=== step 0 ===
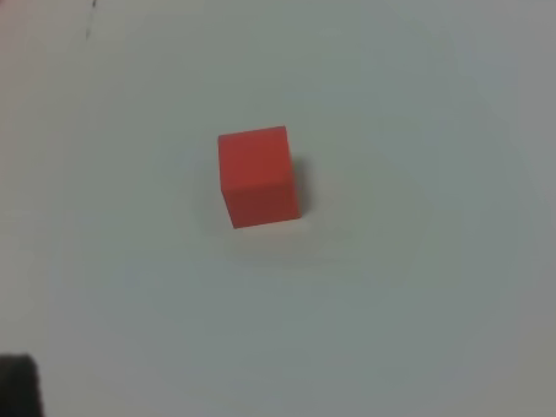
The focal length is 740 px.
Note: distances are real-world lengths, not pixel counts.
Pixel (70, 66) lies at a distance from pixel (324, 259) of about 10 inches.
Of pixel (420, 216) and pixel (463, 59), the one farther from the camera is pixel (463, 59).
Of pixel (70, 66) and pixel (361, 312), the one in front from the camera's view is pixel (361, 312).
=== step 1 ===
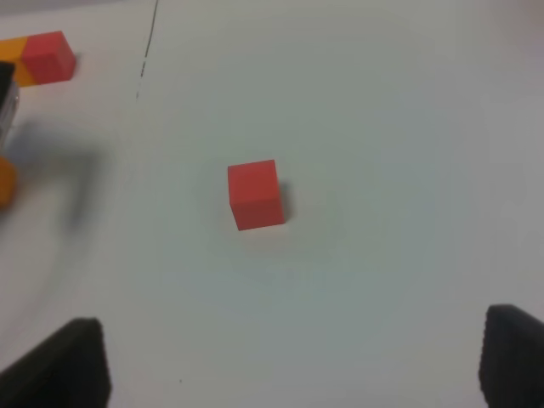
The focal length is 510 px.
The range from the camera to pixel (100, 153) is 20 inches.
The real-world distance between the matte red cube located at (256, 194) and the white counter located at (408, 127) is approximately 7 inches.
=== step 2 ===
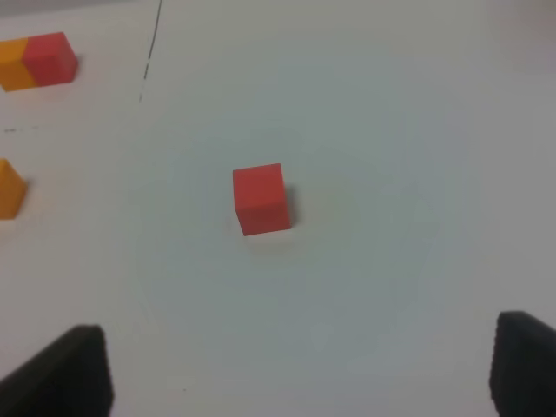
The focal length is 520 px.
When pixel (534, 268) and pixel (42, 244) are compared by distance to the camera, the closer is pixel (534, 268).
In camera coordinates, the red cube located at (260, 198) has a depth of 15 inches.
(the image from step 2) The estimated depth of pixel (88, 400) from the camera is 4 inches.
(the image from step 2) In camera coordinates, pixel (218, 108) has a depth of 20 inches.
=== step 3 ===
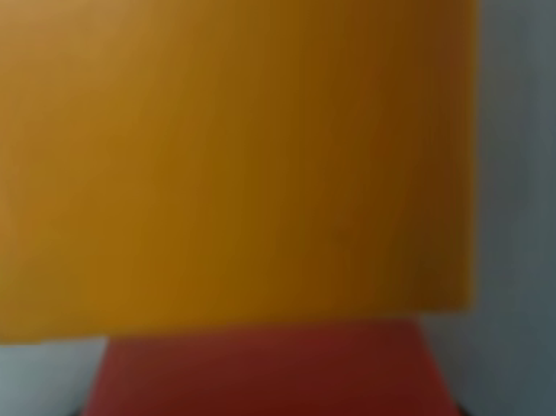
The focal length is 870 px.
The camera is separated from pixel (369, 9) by 3 inches.
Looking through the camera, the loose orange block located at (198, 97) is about 3 inches away.
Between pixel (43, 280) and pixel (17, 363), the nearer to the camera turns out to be pixel (43, 280).
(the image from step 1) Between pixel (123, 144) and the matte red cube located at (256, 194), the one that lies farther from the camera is pixel (123, 144).
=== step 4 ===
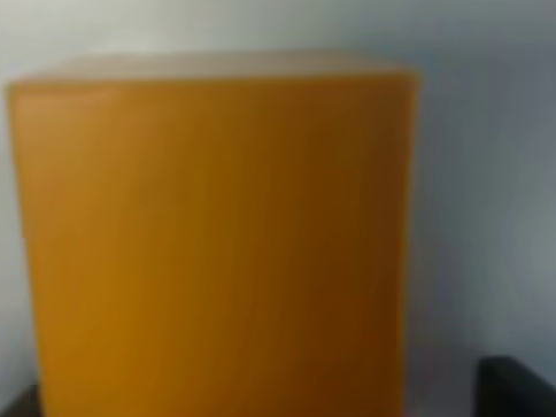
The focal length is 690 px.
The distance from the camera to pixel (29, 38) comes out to 4 inches.
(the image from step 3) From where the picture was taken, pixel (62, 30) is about 3 inches away.
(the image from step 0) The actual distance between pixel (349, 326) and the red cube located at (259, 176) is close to 4 inches.
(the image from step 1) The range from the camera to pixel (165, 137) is 20 inches.
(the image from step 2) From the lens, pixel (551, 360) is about 4 inches away.
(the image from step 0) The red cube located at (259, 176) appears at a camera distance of 15 inches.
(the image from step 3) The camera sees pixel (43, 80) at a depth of 3 inches.
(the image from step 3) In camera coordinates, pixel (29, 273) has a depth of 3 inches.
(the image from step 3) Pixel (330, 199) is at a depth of 3 inches.
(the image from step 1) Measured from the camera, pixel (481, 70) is 20 inches away.
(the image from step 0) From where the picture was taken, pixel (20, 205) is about 18 inches away.
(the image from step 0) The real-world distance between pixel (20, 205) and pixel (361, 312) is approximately 9 inches.
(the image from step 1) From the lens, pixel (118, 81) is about 22 inches away.
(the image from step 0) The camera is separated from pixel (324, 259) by 16 inches.
